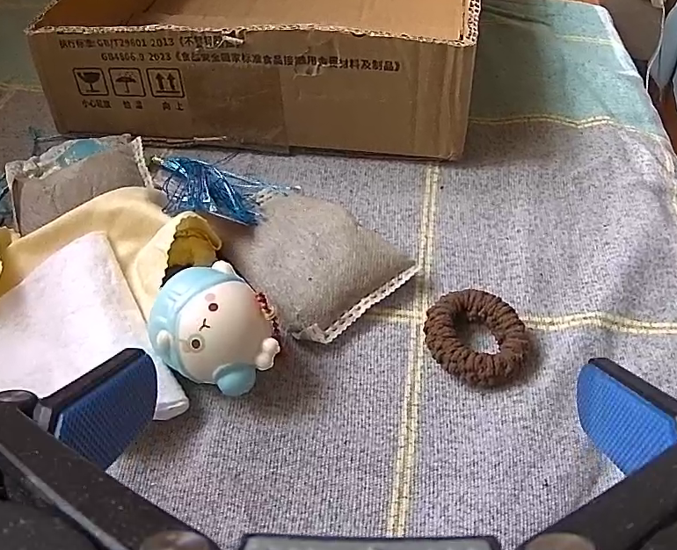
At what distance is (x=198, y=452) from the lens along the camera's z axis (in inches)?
9.76

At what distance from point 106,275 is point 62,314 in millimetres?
27

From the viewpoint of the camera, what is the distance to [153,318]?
250 mm

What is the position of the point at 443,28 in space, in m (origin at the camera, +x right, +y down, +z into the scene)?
(0.072, -0.171, 0.428)

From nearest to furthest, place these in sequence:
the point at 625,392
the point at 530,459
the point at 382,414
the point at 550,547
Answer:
the point at 550,547
the point at 625,392
the point at 530,459
the point at 382,414

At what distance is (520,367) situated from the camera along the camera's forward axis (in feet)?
0.88

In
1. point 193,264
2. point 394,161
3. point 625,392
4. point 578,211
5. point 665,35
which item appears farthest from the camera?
point 665,35

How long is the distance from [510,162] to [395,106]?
7.6cm

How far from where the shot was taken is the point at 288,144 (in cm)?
35.7

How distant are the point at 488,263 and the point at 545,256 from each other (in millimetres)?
29

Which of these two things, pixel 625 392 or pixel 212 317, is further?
pixel 212 317

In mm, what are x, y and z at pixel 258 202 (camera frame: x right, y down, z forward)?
(-40, -36, 323)

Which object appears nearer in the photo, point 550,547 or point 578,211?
point 550,547

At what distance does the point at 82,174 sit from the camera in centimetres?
31.2

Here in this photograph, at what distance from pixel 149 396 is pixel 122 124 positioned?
0.906ft

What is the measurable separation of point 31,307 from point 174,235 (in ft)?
0.26

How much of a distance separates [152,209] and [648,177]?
0.27 metres

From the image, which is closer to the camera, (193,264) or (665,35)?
(193,264)

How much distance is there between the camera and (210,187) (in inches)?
12.49

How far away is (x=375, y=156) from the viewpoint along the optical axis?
361mm

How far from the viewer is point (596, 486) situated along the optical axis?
231 millimetres

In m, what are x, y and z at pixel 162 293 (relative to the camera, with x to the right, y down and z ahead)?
(-0.069, 0.008, 0.252)

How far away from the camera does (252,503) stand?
235 millimetres
